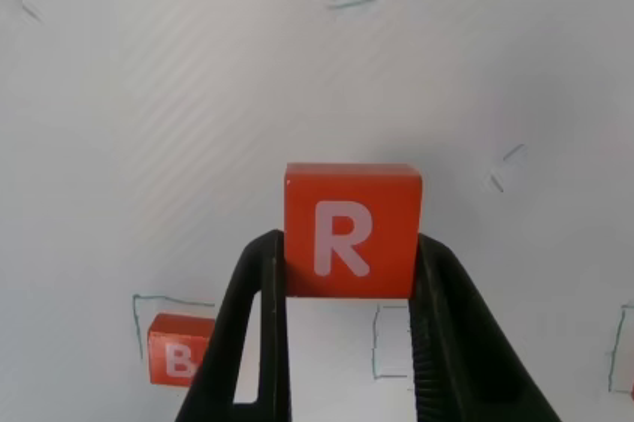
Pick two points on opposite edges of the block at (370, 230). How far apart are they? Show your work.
Real size ≈ 2.8 cm
Opposite edges: (286, 229), (417, 232)
Size in the image = sqrt((417 - 286)^2 + (232 - 229)^2) = 131 px
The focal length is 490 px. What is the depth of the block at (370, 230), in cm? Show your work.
Distance = focal length * real size / size in the image = 490 * 2.8 / 131 = 10.5 cm
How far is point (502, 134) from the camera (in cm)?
18.0
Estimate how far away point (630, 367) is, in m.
0.22
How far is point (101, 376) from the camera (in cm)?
23.8
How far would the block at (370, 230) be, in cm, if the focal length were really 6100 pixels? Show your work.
Distance = focal length * real size / size in the image = 6100 * 2.8 / 131 = 130.4 cm
